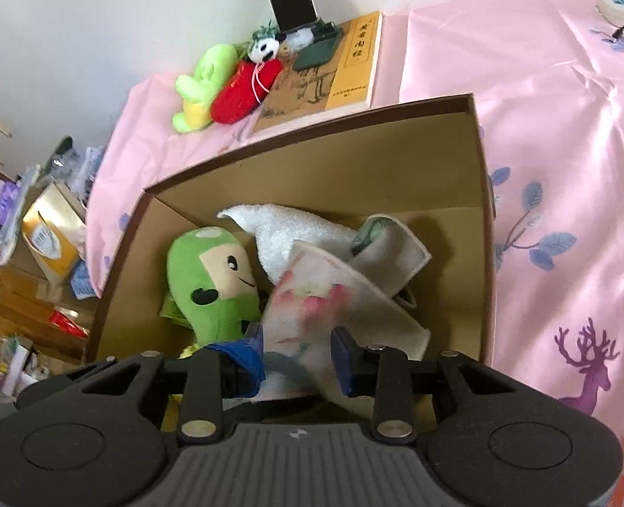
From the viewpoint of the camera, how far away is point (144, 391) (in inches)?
2.55

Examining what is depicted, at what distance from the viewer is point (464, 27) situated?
334 mm

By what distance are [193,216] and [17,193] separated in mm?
974

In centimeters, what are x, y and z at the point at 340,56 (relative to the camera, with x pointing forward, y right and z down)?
(42.5, 4.3, -28.9)

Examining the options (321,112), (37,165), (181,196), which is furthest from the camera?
(37,165)

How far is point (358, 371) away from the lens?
0.302 ft

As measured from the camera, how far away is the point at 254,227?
0.293 meters

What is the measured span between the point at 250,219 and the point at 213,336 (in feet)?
0.367

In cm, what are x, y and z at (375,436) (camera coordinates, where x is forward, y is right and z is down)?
(5.5, 1.2, 3.4)

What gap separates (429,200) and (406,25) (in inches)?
12.96

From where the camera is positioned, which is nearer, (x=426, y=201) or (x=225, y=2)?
(x=426, y=201)

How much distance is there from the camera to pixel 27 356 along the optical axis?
4.403ft

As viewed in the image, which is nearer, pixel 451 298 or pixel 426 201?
pixel 451 298

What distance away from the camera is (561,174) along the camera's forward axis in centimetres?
20.5

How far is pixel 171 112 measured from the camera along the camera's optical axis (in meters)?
0.621

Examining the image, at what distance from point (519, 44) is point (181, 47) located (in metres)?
0.632

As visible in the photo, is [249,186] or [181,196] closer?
[249,186]

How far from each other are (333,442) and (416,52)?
1.445ft

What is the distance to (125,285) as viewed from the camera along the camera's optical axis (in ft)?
0.968

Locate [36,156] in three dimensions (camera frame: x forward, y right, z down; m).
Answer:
(1.133, -1.314, -0.461)

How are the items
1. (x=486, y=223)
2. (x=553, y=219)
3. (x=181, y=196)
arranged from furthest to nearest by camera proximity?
(x=181, y=196) > (x=553, y=219) > (x=486, y=223)

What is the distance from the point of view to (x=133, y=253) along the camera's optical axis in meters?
0.304

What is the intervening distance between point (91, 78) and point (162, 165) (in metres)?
0.463
